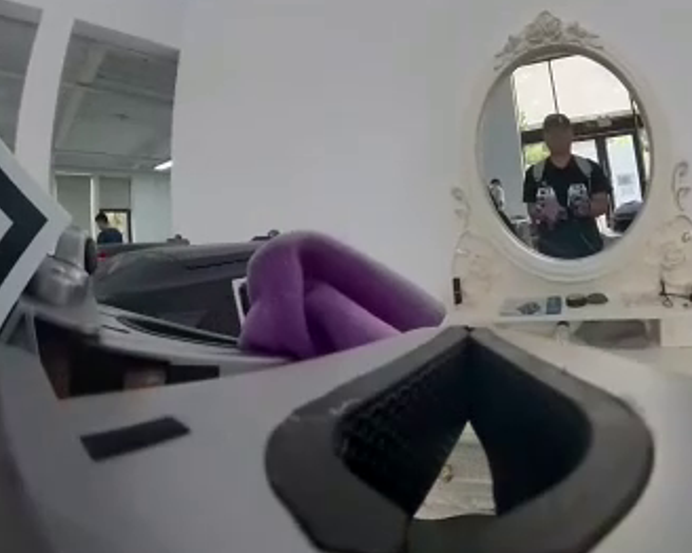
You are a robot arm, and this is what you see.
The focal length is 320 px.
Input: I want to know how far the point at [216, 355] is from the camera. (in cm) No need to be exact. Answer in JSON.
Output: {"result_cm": 15}
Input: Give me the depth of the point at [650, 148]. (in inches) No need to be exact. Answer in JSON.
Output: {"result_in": 18}
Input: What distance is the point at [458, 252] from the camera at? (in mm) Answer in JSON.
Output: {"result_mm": 834}
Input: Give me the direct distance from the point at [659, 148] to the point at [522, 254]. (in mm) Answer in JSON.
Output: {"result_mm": 433}
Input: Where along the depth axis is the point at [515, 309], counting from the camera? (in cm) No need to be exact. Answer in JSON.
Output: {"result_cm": 72}
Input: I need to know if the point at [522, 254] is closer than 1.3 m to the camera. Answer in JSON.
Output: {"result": true}
